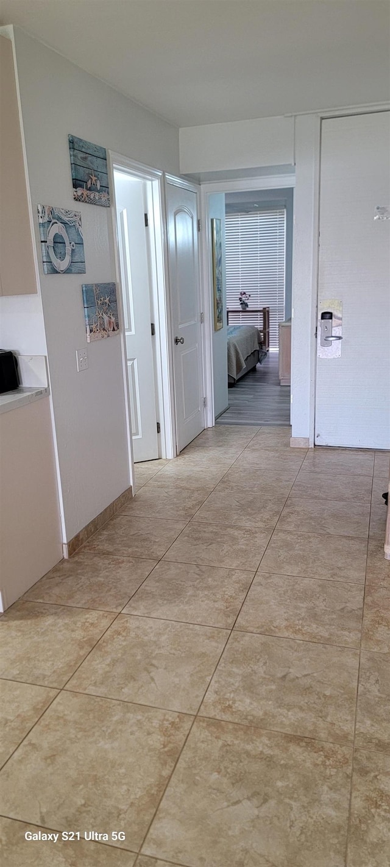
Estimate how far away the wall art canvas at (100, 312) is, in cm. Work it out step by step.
Opposite edges: (98, 283), (103, 338)
True size: about 31.6 cm
Size in pixels = sqrt((103 - 98)^2 + (338 - 283)^2) = 55 px
Focal length: about 580 px
Depth = focal length * true size / size in pixels = 580 * 31.6 / 55 = 333.2 cm
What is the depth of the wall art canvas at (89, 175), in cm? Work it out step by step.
Opposite edges: (69, 134), (109, 207)
True size: about 44.4 cm
Size in pixels = sqrt((109 - 69)^2 + (207 - 134)^2) = 83 px
Depth = focal length * true size / size in pixels = 580 * 44.4 / 83 = 310.3 cm
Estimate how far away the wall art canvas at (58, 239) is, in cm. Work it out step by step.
Opposite edges: (57, 207), (63, 274)
True size: about 33.1 cm
Size in pixels = sqrt((63 - 57)^2 + (274 - 207)^2) = 67 px
Depth = focal length * true size / size in pixels = 580 * 33.1 / 67 = 286.5 cm
